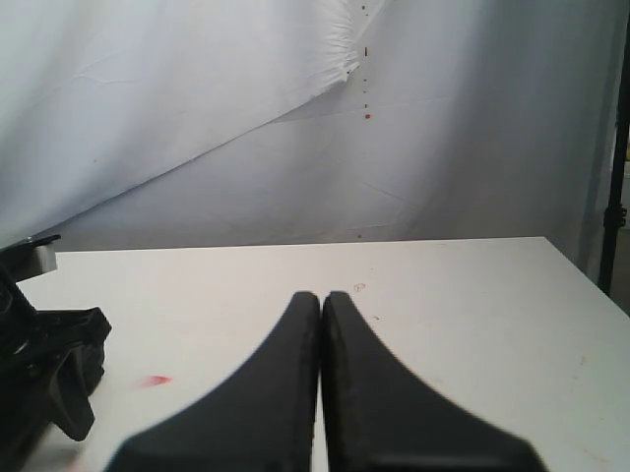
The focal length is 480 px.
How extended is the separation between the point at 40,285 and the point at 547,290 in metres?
0.62

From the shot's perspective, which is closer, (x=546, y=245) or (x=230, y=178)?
(x=546, y=245)

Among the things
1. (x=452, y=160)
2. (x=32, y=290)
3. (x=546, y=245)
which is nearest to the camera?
(x=32, y=290)

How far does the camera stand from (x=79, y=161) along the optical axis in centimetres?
90.8

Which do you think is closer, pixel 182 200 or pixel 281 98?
pixel 281 98

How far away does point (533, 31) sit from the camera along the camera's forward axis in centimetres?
83.5

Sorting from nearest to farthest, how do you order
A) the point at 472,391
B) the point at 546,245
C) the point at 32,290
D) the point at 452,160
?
the point at 472,391
the point at 32,290
the point at 546,245
the point at 452,160

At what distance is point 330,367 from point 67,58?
2.974ft

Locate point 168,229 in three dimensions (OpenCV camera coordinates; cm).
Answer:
(-28.9, 2.7, 96.9)

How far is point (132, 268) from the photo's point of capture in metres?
0.66

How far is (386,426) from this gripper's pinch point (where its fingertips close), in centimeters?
6.0

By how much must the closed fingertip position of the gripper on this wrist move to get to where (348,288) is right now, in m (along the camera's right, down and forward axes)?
(0.041, 0.054, 0.467)

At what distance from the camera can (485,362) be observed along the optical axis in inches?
17.83

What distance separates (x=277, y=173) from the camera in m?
0.92

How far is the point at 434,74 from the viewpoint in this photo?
0.86 meters

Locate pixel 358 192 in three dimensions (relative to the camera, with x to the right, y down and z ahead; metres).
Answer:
(0.086, -0.046, 0.935)

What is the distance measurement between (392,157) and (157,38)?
1.511 feet

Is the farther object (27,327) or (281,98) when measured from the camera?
(281,98)

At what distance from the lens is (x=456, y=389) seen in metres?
0.42

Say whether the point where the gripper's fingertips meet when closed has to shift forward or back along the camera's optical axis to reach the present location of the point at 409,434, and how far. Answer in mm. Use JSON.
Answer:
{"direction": "back", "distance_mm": 61}

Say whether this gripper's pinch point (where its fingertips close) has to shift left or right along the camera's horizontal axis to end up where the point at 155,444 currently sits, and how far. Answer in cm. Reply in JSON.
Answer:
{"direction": "left", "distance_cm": 1.9}

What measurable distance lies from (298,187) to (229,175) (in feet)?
0.44

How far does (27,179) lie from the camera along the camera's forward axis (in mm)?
924

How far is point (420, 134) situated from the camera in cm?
89.5

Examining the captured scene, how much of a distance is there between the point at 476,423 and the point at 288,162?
863mm

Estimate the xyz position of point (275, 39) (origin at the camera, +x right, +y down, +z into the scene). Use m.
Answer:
(-0.066, -0.299, 0.825)

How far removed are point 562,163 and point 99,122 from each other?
0.85 m
